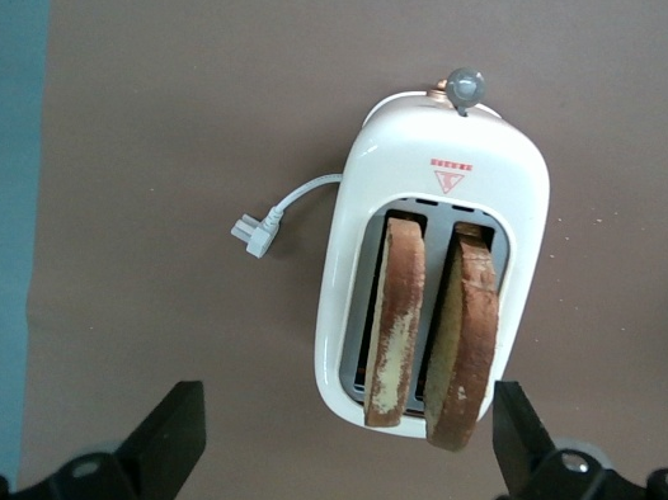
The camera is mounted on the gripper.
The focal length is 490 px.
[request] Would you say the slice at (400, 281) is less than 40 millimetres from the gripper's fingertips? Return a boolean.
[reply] false
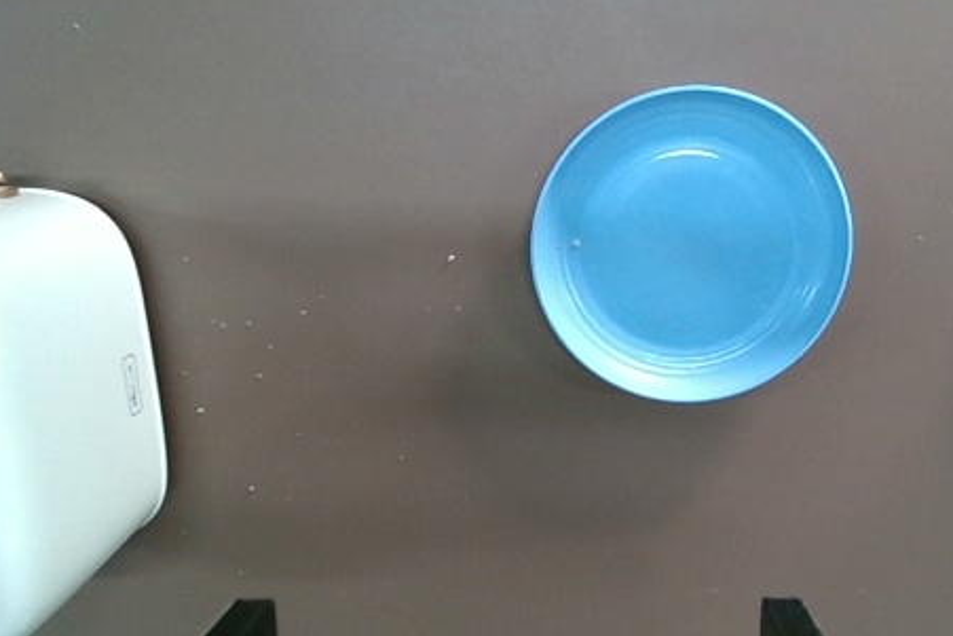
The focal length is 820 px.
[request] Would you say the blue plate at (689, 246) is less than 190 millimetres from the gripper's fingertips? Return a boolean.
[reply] false
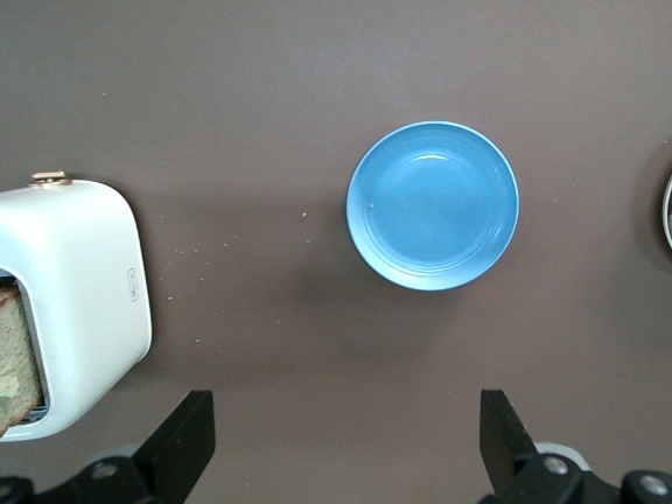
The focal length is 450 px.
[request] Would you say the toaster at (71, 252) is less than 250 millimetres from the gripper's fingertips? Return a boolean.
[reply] false
